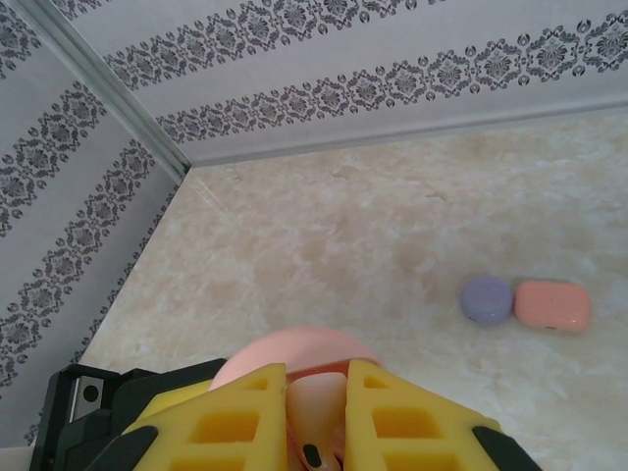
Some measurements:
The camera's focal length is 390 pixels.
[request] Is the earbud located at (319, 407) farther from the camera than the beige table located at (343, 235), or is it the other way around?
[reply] the beige table
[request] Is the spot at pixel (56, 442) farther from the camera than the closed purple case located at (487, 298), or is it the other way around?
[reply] the closed purple case located at (487, 298)
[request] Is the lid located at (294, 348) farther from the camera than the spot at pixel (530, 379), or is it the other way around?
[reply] the spot at pixel (530, 379)
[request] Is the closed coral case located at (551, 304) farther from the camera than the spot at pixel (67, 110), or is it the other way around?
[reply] the spot at pixel (67, 110)
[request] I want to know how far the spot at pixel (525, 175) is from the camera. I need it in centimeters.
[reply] 46.6 centimeters
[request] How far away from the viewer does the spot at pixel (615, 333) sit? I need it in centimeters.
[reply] 33.5 centimeters
